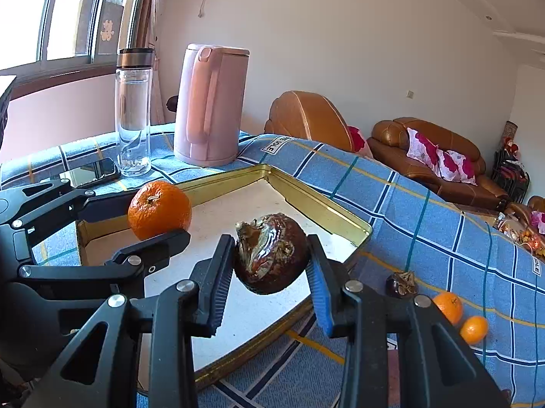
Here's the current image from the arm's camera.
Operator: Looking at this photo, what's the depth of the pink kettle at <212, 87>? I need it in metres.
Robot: Depth: 0.342 m.
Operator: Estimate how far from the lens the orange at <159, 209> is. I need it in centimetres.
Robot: About 13.5 cm.
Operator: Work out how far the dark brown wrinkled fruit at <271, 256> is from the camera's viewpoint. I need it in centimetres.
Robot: It's roughly 9.6 cm from the lens.
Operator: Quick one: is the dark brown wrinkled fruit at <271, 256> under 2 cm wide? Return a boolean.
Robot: False
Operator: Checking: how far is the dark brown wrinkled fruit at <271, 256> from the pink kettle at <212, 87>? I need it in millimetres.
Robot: It comes to 317 mm.
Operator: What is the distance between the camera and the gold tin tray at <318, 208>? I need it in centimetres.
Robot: Its depth is about 31.5 cm.
